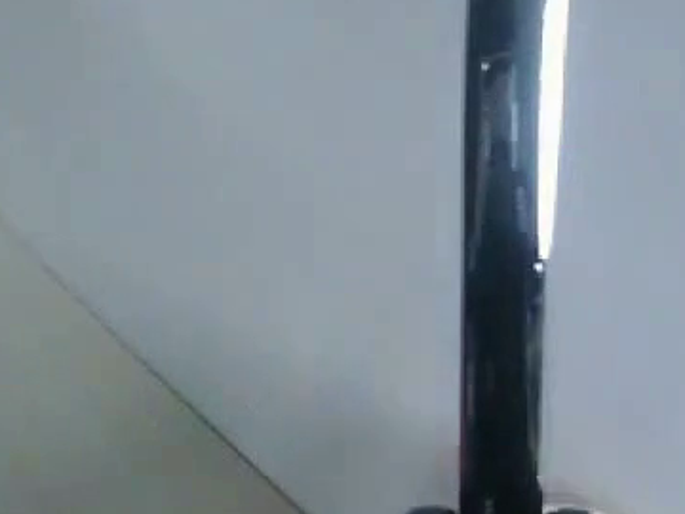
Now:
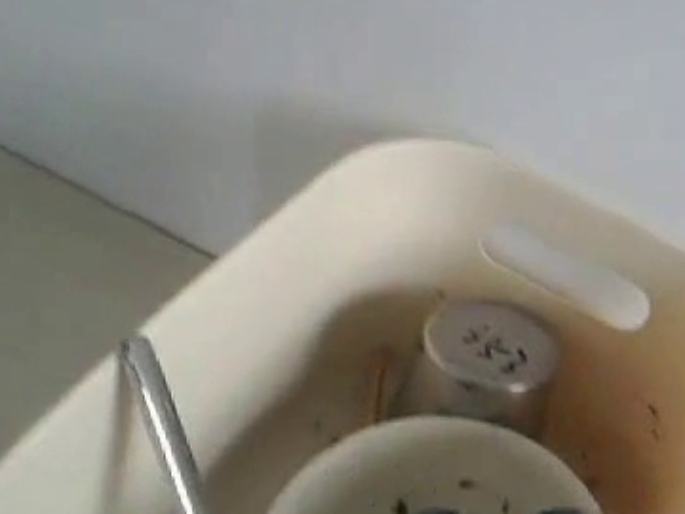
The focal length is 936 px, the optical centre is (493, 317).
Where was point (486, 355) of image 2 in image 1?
out of view
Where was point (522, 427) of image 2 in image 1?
out of view
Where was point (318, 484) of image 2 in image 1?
out of view
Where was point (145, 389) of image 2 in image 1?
out of view
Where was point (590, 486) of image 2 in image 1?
out of view
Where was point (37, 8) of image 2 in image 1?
[292, 328]
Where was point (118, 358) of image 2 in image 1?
out of view
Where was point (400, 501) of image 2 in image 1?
out of view
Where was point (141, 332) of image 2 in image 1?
out of view
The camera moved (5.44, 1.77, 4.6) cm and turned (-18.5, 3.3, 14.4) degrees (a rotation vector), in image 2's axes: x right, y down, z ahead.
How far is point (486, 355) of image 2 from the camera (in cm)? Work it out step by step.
Same point in image 1: out of view, so can't triangulate
Depth: about 36.6 cm
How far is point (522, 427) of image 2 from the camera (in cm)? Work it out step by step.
Same point in image 1: out of view, so can't triangulate
Depth: about 37.1 cm
